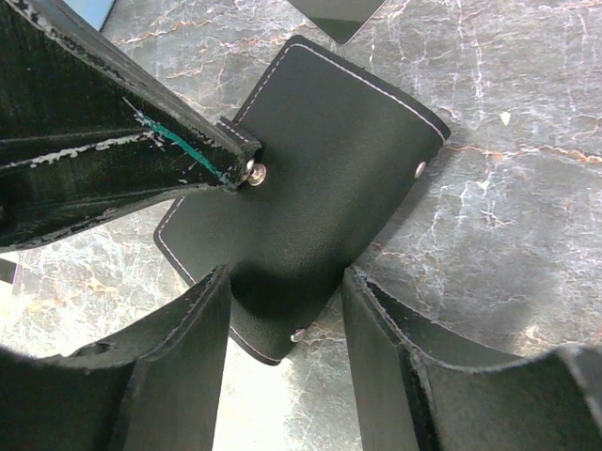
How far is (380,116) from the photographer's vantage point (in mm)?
142

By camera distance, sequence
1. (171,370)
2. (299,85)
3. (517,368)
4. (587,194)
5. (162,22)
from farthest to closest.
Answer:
(162,22) → (299,85) → (587,194) → (171,370) → (517,368)

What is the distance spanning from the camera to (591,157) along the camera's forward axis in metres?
0.13

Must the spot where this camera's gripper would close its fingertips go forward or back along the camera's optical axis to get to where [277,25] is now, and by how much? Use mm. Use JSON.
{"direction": "forward", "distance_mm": 30}

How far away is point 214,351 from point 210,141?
64 millimetres

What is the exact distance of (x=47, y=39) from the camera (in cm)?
9.3

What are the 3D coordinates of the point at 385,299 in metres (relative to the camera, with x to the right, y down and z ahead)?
(0.022, 0.019, 0.107)

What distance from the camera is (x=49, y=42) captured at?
9.3 centimetres

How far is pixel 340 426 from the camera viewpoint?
0.15 m

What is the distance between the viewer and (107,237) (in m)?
0.20

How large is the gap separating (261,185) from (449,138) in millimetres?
71

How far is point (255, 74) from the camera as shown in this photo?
182mm

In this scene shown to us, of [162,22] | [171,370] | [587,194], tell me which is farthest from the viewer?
[162,22]

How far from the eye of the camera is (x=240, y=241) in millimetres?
157

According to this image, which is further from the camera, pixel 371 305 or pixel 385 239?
pixel 385 239

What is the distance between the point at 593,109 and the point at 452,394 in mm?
125

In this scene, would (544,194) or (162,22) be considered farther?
(162,22)

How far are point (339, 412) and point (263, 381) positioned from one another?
3.2 centimetres

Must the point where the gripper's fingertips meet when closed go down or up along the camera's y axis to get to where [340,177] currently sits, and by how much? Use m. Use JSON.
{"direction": "up", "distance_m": 0.034}

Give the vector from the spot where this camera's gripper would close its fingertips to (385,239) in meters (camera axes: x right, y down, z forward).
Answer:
(0.037, -0.012, 0.002)

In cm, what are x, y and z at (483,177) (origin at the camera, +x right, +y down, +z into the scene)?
(6.2, -1.7, 14.1)

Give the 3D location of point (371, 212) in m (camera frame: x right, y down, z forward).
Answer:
(0.024, -0.004, 0.143)

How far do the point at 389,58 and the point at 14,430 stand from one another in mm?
160

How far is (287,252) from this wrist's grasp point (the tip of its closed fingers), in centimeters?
0.7

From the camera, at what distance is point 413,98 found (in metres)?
0.14

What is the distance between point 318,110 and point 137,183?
70 mm

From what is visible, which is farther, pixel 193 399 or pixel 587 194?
pixel 587 194
